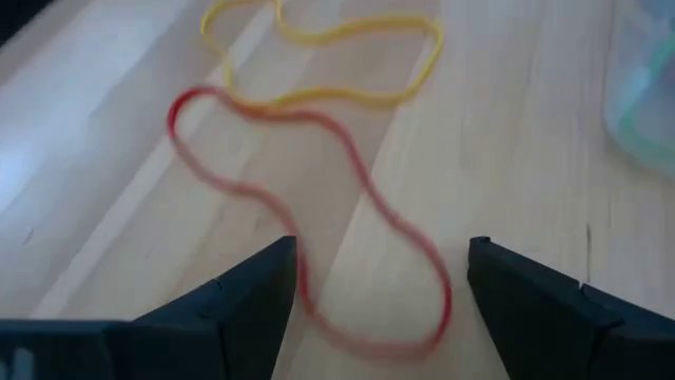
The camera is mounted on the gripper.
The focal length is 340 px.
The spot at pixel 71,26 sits 191 millimeters from the camera.
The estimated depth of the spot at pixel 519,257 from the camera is 89 millimeters.
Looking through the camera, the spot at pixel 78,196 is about 135 millimeters away.
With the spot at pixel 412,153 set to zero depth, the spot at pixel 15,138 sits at 31 millimeters.
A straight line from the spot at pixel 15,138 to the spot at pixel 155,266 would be 106 millimeters long.
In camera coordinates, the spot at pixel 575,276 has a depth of 98 millimeters.
